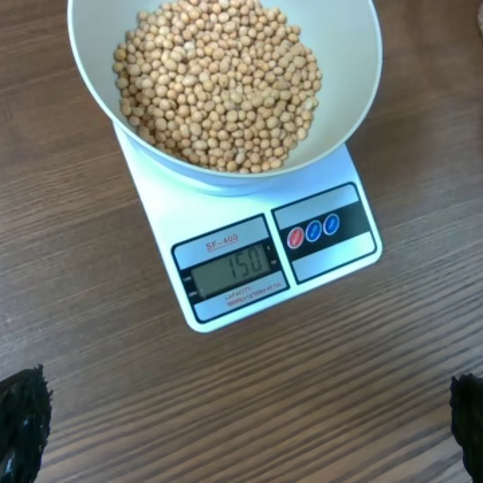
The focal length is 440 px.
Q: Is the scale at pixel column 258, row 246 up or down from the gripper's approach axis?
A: For pointing at the scale at pixel column 258, row 246, the required vertical shift in gripper coordinates is down.
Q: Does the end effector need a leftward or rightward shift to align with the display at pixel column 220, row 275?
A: left
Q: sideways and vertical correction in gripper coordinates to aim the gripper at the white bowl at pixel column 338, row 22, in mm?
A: Move 49 mm to the right and 77 mm up.
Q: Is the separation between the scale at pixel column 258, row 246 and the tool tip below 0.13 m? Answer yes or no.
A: no
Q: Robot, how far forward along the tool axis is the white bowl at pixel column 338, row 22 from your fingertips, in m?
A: About 0.236 m along the axis.
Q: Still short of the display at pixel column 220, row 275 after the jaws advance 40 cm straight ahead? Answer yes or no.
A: no
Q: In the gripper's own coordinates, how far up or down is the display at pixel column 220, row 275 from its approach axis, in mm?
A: The gripper's vertical error to the display at pixel column 220, row 275, expressed in its own frame, is 77 mm down.
